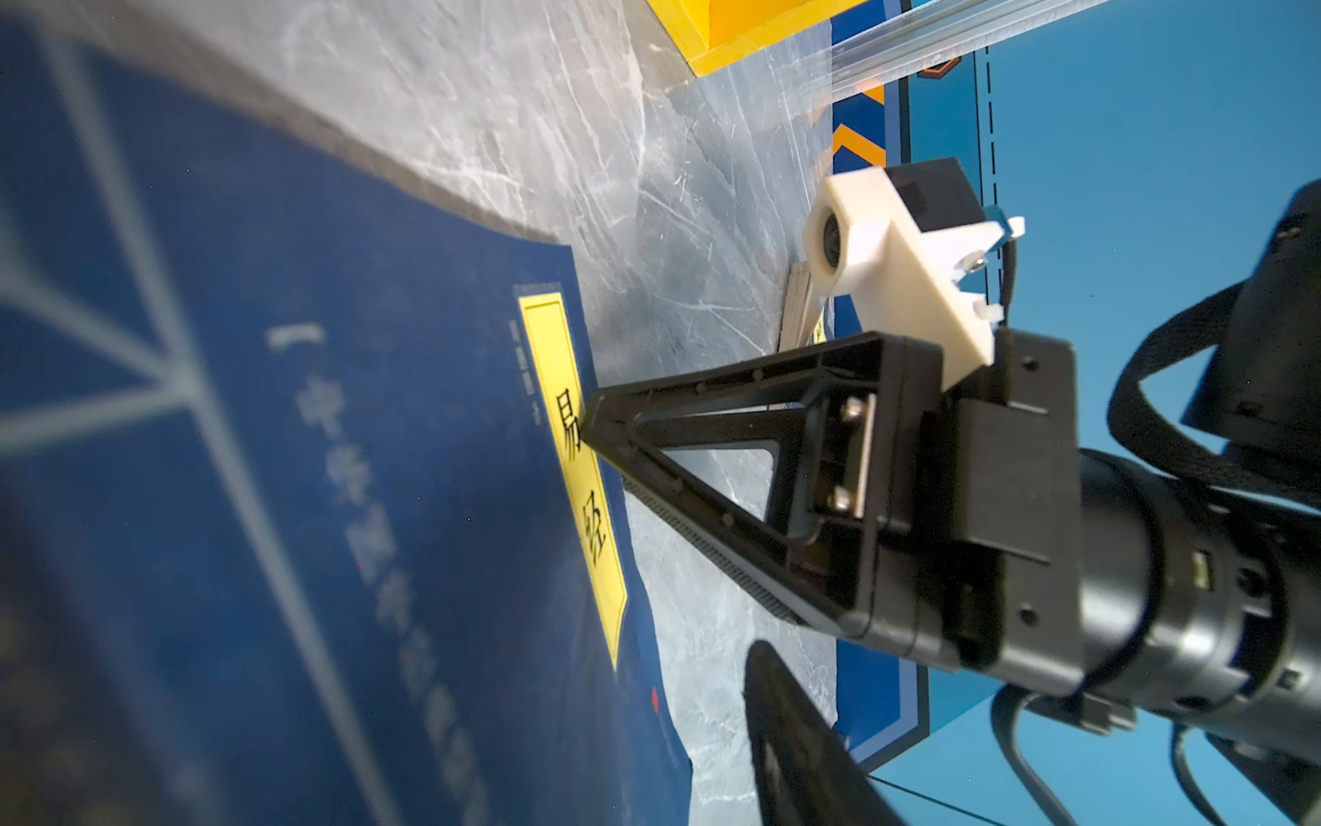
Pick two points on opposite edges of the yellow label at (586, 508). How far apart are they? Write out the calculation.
Real span ≈ 11.1 cm
Opposite edges: (539, 295), (618, 649)
Apparent span = √((618 - 539)² + (649 - 295)²) = 363 px
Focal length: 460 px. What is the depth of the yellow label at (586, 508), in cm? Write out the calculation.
Distance from the camera = focal length · real span / apparent span = 460 · 11.1 / 363 = 14.1 cm
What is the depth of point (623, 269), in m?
0.174
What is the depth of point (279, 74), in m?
0.084
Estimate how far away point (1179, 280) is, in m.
0.409
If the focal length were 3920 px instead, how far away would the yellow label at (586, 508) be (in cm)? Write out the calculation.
Distance from the camera = focal length · real span / apparent span = 3920 · 11.1 / 363 = 119.9 cm
